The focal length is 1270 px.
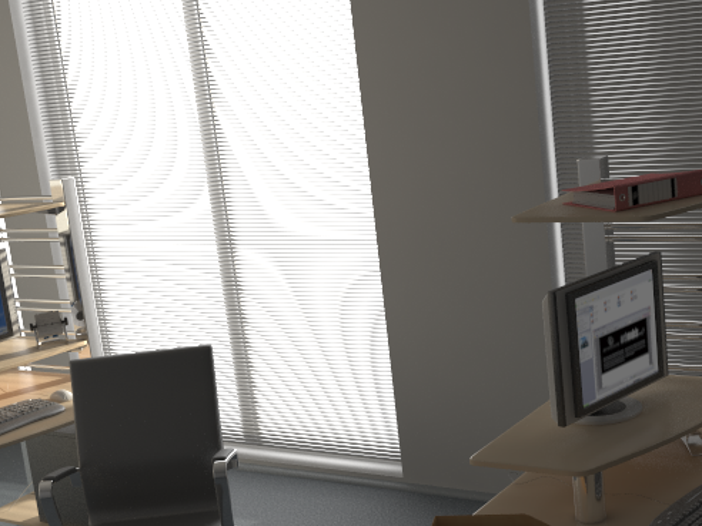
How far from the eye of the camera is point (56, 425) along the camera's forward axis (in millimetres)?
4657

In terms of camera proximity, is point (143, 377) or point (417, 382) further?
point (417, 382)

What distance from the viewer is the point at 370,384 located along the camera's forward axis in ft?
18.6

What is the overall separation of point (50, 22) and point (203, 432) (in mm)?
2989

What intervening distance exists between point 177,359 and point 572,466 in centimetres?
157

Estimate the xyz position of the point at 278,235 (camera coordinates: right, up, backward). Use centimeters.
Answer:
(-33, 12, -578)

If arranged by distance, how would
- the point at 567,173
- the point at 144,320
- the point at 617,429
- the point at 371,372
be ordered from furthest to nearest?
1. the point at 144,320
2. the point at 371,372
3. the point at 567,173
4. the point at 617,429

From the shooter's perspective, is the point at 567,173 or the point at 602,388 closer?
the point at 602,388

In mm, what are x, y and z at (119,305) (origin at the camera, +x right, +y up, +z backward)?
(-1181, -219, -6448)

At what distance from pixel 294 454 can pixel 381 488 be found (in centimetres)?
61

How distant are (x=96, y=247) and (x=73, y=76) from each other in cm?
86

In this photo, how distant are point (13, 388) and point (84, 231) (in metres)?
1.39

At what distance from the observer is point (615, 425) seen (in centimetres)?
348

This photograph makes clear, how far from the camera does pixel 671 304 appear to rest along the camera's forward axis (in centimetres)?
482

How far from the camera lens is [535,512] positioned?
334 centimetres

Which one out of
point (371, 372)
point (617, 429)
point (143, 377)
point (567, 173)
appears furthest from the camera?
point (371, 372)

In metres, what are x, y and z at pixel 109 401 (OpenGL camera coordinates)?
(-0.81, -0.47, -4.25)

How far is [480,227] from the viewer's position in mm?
5127

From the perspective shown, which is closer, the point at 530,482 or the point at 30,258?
the point at 530,482

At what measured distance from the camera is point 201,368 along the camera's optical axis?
426 centimetres

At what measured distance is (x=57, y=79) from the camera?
633 cm

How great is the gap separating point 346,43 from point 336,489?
1.98 meters

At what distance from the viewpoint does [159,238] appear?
20.4 feet
